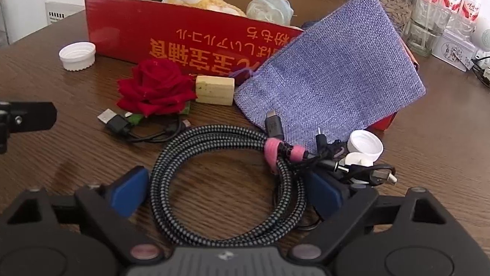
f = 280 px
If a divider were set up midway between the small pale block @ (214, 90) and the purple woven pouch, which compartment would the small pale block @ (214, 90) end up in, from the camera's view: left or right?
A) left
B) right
A)
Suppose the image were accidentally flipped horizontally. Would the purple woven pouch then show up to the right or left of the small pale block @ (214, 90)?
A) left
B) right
A)
